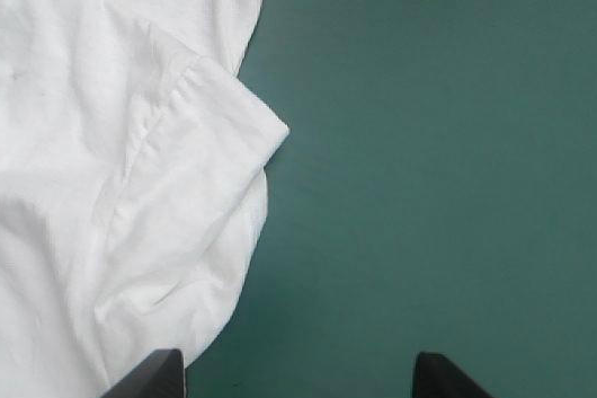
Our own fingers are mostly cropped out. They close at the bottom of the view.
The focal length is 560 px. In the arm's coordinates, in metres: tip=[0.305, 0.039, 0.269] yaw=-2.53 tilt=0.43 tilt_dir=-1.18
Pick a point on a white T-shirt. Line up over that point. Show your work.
White T-shirt: pixel (103, 143)
Spot straight below the gripper: (259, 321)
Error right in the picture ≈ -0.085 m
Error up in the picture ≈ 0.094 m
Picture right, in the arm's axes = (cos(yaw), sin(yaw)) = (cos(-2.53), sin(-2.53)) = (-0.819, -0.574)
Picture up, in the arm's axes = (-sin(yaw), cos(yaw)) = (0.574, -0.819)
Move = error right * picture right + error up * picture up = -0.085 * (-0.819, -0.574) + 0.094 * (0.574, -0.819) = (0.124, -0.028) m
Goal = tip + move = (0.305, 0.039) + (0.124, -0.028) = (0.429, 0.011) m
Distance to move = sqrt(0.124^2 + (-0.028)^2) = 0.127 m
Already lined up (within 0.02 m)? 0.127 >= 0.02, so no
